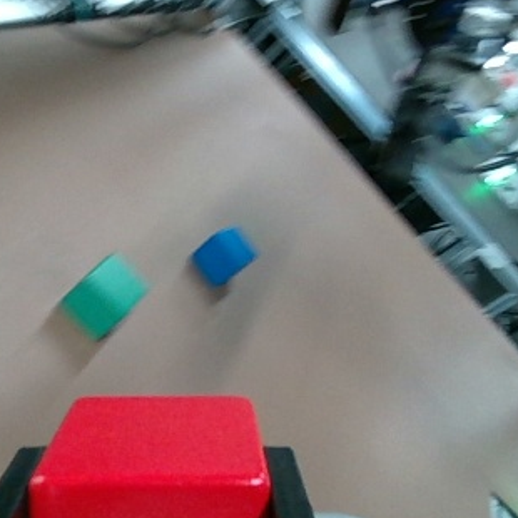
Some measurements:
<question>Would the blue block at (228, 253) need a longer hook than the red block at (149, 488) to pull it in to the camera?</question>
<answer>Yes</answer>
<question>Would the red block at (149, 488) appear on the left or right if this photo were shown unmirrored?</question>
<answer>Left</answer>
<question>Would nudging the green cube at (106, 296) rightward in the camera's view give it more room from the blue block at (228, 253)?</question>
<answer>No</answer>
<question>If someone said the red block at (149, 488) is to the right of the blue block at (228, 253) in this photo, would they be wrong?</question>
<answer>Yes</answer>
<question>With the camera turning rightward, would whatever is at the centre of the current view leave the shot earlier or later than the green cube at (106, 296)?</question>
<answer>Later</answer>
